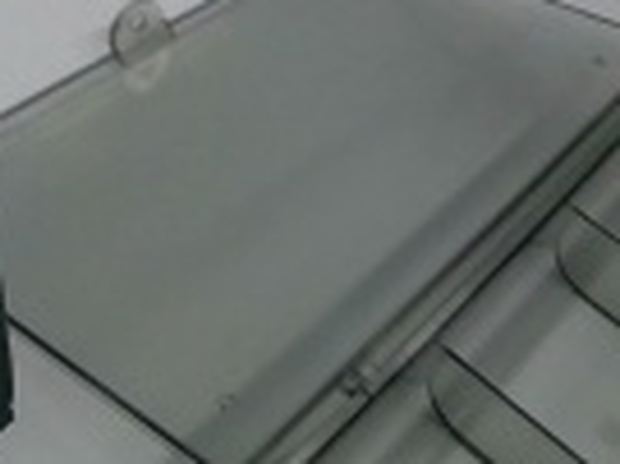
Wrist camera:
How far from pixel <181, 20> is pixel <489, 140>? Report lengths in cm. Tell me briefly.
Answer:
Roughly 9.8 cm.
How far from pixel <34, 167> is pixel <29, 80>? Report lengths in cm. Tell me briefly.
Answer:
Roughly 3.0 cm.
How far from pixel <140, 43> is pixel <34, 342>? Report lengths in cm. Tell me briefly.
Answer:
Roughly 9.8 cm.
Tell me how far into the scene pixel <29, 80> sits, measured from the camera. Report lengths in cm. Tell me briefly.
Answer:
Looks like 27.5 cm.
What's the range from the camera to pixel <489, 140>? Report lengths in cm. Tell me briefly.
Answer:
Looks like 29.4 cm.
